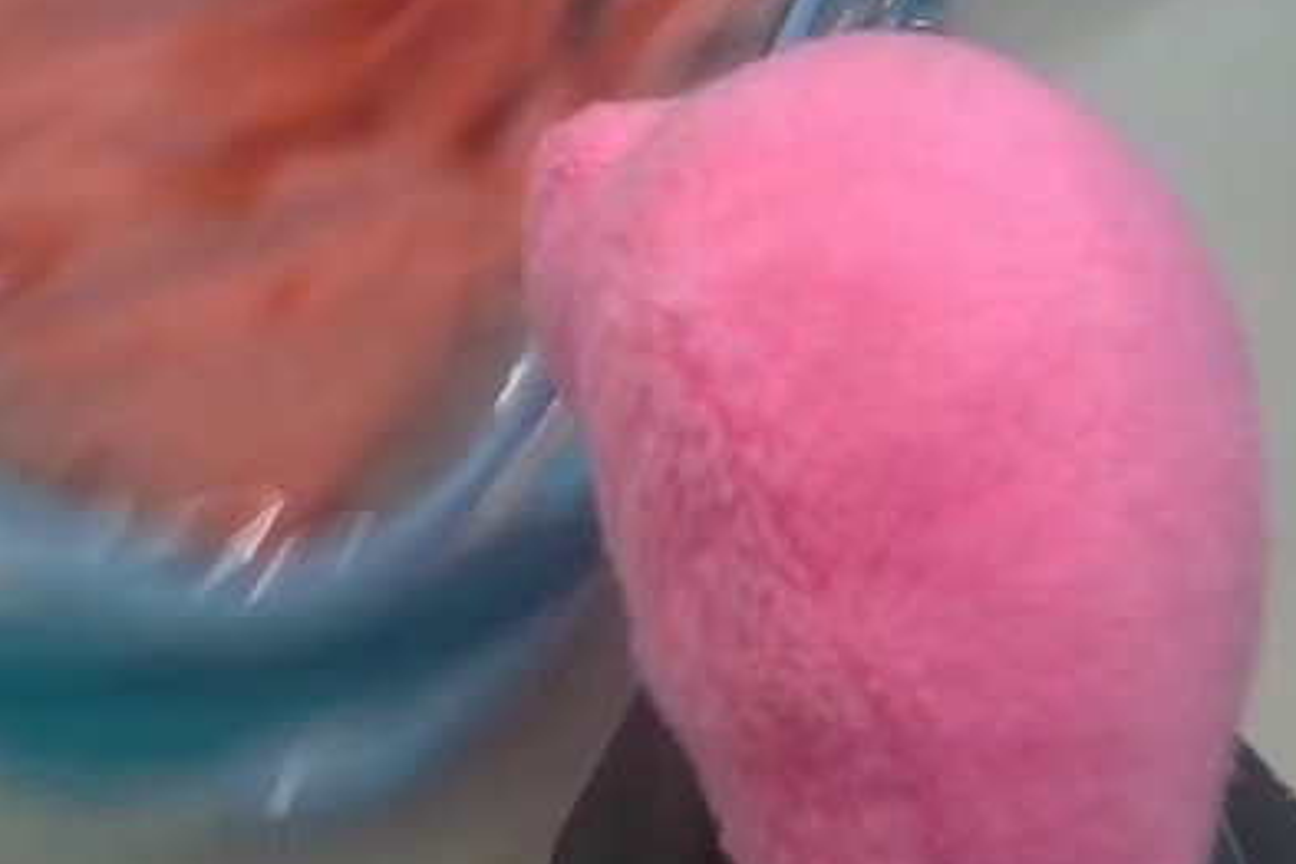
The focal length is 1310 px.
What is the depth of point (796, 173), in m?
0.059
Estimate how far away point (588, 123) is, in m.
0.077
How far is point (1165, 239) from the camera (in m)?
0.062
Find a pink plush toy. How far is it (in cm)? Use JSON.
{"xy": [888, 341], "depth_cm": 5.4}
